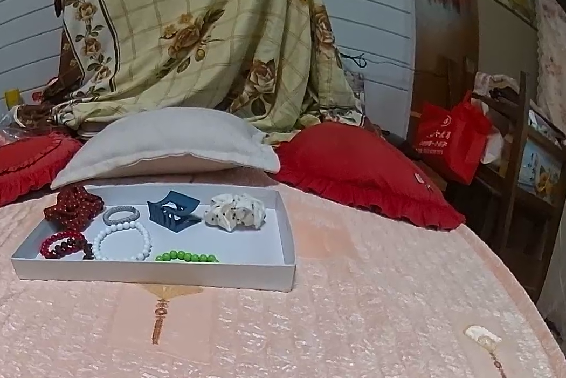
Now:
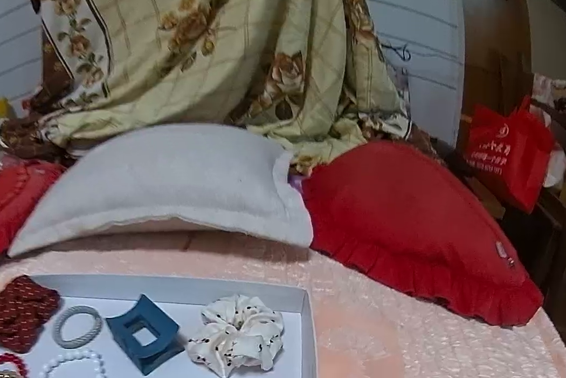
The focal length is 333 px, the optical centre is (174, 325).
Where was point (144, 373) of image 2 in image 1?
[175, 231]
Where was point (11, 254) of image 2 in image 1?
[53, 187]
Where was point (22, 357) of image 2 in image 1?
[79, 232]
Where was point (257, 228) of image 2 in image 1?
[243, 160]
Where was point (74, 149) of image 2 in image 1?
[84, 132]
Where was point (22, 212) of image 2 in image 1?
[61, 159]
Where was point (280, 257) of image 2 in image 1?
[259, 185]
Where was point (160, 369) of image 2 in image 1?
[186, 229]
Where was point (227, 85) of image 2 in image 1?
[215, 84]
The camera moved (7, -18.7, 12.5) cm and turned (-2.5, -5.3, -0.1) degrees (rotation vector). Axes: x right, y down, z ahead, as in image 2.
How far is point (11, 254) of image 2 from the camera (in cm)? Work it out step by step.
In image 1: (53, 187)
Lens distortion: too large to triangulate
Depth: about 46.0 cm
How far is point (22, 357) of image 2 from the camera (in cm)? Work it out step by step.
In image 1: (79, 232)
Lens distortion: too large to triangulate
Depth: about 33.7 cm
